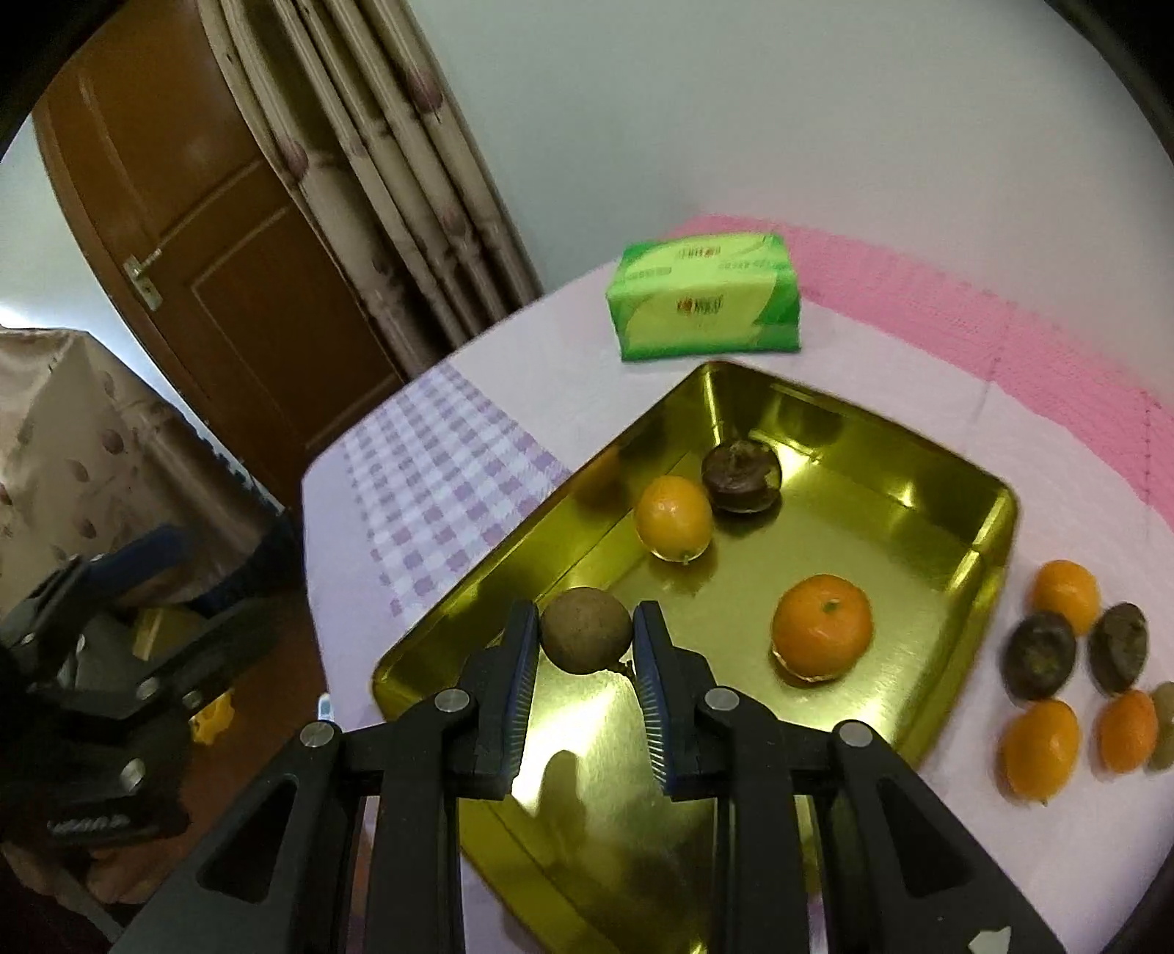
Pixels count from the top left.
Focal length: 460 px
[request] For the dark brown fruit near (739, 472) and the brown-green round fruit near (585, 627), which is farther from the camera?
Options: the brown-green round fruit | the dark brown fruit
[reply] the dark brown fruit
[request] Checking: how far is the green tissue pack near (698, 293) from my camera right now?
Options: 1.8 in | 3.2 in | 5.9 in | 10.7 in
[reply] 10.7 in
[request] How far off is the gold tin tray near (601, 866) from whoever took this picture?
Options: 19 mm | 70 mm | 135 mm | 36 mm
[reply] 135 mm
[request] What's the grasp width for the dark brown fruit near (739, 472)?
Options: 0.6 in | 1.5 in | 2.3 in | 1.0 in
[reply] 1.5 in
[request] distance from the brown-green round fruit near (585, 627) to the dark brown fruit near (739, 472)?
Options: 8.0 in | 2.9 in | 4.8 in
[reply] 4.8 in
